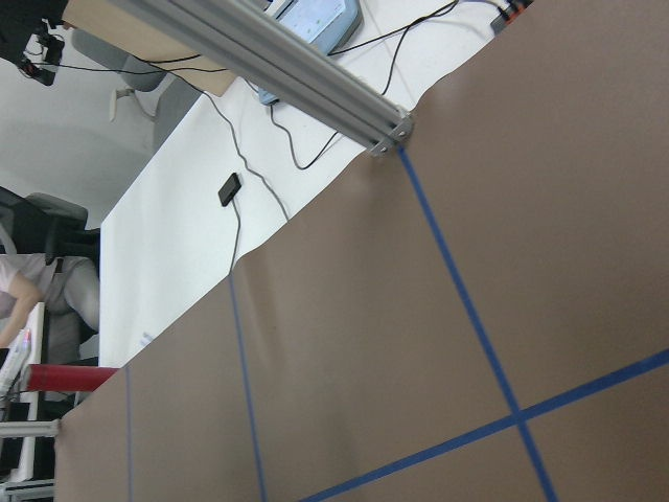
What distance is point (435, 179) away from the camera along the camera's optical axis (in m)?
0.60

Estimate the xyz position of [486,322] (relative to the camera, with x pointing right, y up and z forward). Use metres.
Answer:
(0.163, -0.079, 0.517)

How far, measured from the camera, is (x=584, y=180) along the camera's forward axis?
47.7 cm

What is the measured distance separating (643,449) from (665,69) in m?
0.34

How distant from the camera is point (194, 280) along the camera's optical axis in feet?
3.84

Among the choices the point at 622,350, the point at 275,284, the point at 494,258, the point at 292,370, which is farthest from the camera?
the point at 275,284

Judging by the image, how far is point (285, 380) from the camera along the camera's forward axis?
0.71 metres

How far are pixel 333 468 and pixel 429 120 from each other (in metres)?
0.47

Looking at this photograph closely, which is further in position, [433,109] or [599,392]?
[433,109]

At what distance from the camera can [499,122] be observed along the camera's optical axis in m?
0.56

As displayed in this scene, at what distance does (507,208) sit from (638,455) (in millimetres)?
259

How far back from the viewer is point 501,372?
0.49 meters

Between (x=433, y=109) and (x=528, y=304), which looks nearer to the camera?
(x=528, y=304)

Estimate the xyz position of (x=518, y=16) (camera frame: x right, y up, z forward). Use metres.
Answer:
(0.217, 0.275, 0.568)

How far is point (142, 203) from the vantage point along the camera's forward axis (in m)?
1.50

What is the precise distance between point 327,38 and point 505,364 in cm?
73.9

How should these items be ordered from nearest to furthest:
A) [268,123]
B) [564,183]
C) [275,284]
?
[564,183] < [275,284] < [268,123]

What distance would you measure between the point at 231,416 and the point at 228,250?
41.8 cm

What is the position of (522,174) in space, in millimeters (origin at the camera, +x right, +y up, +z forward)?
(203, 81, 524)

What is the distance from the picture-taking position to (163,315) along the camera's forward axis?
123.9cm

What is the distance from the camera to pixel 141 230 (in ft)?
4.78

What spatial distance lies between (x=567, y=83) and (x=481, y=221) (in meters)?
0.17

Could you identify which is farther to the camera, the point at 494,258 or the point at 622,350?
the point at 494,258
